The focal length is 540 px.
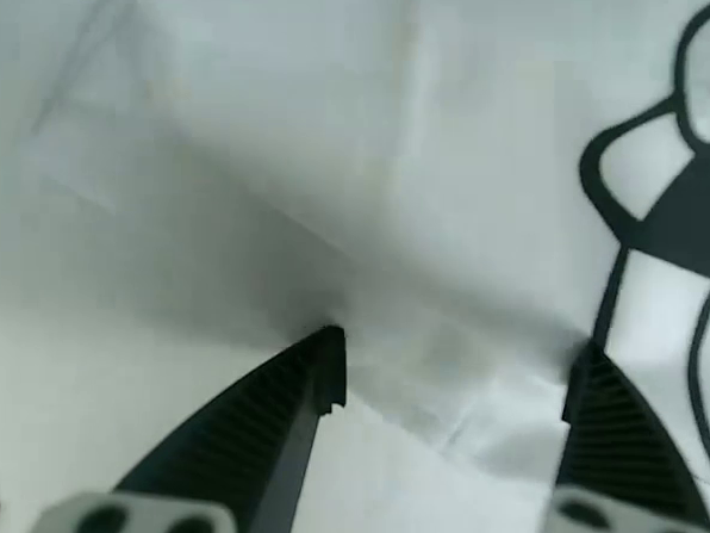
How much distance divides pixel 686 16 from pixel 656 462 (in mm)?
87

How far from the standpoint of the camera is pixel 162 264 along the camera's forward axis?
0.414ft

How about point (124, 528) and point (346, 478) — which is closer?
point (124, 528)

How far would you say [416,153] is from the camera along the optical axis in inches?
4.63

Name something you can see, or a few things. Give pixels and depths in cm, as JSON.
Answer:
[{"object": "white shirt", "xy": [340, 162], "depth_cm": 11.8}]

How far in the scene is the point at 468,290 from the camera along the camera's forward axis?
13.1cm

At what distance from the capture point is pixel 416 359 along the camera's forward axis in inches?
5.40

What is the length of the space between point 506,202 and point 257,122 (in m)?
0.058

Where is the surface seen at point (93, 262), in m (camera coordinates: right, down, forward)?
(-0.060, -0.001, 0.126)

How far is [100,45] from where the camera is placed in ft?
0.356

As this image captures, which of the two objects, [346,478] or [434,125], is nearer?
[434,125]

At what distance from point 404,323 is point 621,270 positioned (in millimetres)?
53

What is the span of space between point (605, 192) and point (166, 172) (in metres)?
0.098

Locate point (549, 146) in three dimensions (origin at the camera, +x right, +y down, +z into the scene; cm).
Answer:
(4.2, -2.6, 11.8)

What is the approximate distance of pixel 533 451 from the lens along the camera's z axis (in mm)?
147

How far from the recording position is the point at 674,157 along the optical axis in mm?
119

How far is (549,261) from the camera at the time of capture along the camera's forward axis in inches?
5.03

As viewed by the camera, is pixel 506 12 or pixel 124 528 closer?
pixel 124 528
